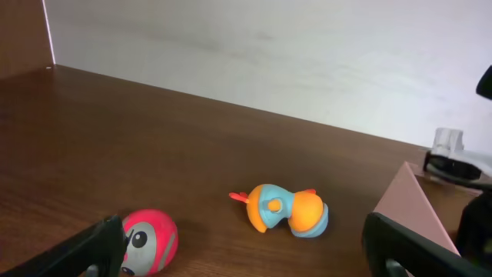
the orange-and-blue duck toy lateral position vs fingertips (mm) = right 31
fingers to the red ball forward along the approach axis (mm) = 90
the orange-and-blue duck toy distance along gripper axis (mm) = 150
